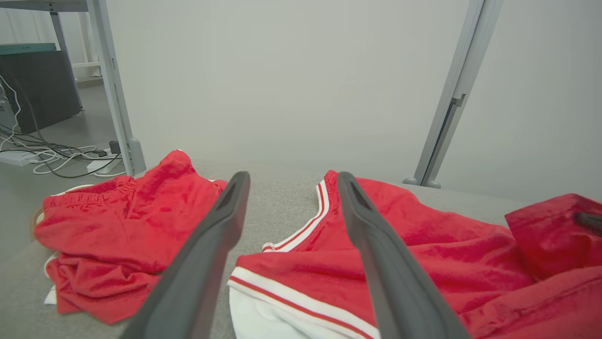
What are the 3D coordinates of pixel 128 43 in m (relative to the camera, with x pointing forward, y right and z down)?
(0.676, -0.523, -0.370)

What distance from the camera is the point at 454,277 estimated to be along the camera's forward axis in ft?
0.71

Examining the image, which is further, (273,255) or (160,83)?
(160,83)

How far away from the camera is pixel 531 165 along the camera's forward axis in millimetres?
632

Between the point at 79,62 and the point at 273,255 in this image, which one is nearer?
the point at 273,255

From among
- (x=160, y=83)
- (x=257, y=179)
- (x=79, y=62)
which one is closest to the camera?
(x=257, y=179)

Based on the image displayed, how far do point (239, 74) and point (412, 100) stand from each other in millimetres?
490

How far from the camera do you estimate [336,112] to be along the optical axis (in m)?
0.67

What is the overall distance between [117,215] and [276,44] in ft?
1.77

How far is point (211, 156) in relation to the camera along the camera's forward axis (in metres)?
0.80

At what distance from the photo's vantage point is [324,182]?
0.34m

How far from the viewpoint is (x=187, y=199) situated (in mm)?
308

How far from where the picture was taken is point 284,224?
0.29 meters

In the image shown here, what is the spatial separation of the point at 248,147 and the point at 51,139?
1.38 meters

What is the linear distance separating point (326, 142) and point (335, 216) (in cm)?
44.6

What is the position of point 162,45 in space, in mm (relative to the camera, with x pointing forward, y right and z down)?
(663, -405, -352)

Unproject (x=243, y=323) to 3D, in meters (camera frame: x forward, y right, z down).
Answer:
(0.185, -0.047, 0.130)

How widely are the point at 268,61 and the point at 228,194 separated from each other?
62.7 centimetres

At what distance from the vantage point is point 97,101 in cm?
196.5

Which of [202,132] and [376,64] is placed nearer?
[376,64]

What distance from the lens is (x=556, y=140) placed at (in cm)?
59.1

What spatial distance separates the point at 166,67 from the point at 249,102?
0.28 metres

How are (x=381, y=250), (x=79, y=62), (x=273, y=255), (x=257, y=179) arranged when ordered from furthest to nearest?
(x=79, y=62) → (x=257, y=179) → (x=273, y=255) → (x=381, y=250)
